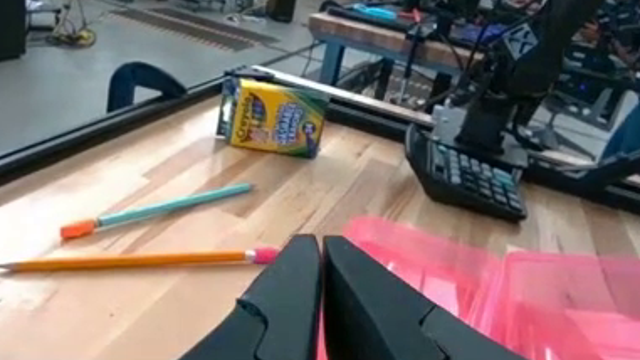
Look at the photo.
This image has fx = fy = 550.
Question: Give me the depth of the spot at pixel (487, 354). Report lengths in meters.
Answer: 0.064 m

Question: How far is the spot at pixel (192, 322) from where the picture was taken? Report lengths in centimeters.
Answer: 33.2 cm

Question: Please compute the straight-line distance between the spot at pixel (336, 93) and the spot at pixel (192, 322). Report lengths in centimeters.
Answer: 58.8 cm

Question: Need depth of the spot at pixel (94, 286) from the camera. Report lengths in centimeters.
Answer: 34.0 cm

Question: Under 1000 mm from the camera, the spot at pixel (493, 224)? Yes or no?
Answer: yes

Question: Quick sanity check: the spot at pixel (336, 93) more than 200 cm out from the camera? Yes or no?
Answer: no

